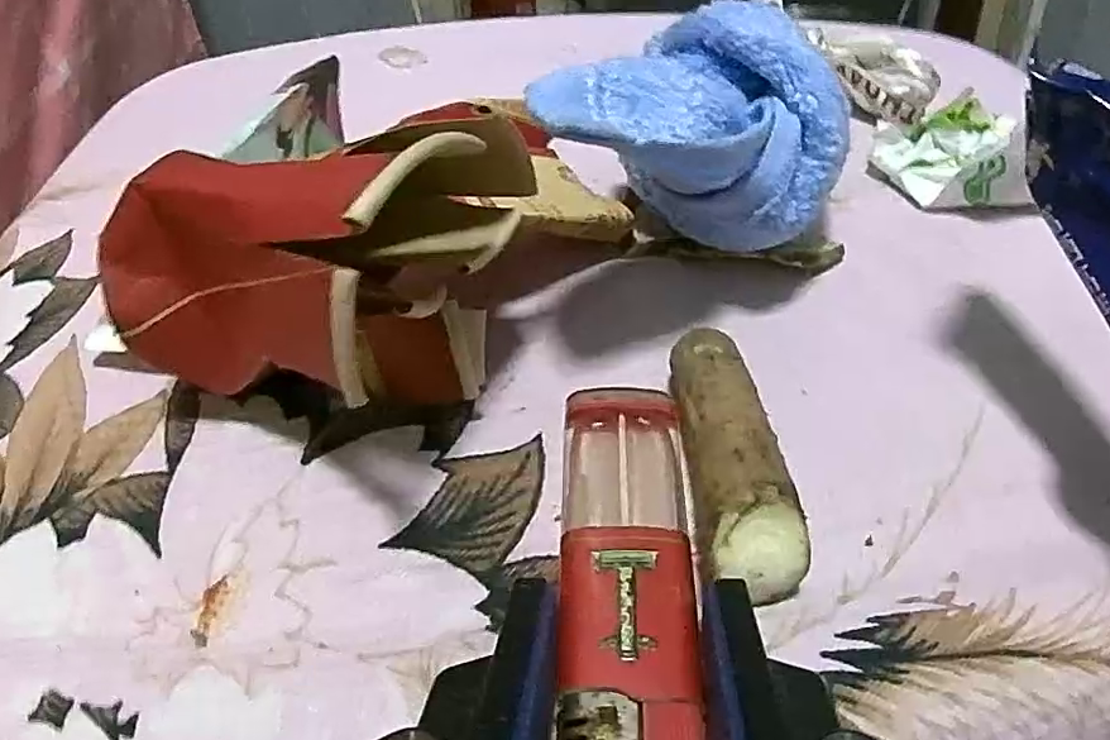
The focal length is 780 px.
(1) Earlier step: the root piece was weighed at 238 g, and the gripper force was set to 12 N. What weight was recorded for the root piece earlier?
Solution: 238 g
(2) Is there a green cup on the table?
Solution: No, there is no green cup on the table.
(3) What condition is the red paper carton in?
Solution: Torn open and crumpled
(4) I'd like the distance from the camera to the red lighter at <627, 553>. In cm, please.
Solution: Along the camera's viewing axis, the red lighter at <627, 553> is 12.6 cm out.
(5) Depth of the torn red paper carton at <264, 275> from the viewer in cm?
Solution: From where the picture was taken, the torn red paper carton at <264, 275> is about 12.6 cm away.
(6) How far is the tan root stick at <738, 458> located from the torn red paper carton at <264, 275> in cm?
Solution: The real-world distance between the tan root stick at <738, 458> and the torn red paper carton at <264, 275> is approximately 9.1 cm.
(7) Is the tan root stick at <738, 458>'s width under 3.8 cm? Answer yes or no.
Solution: yes
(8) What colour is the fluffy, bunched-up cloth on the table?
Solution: The fluffy cloth is light blue.
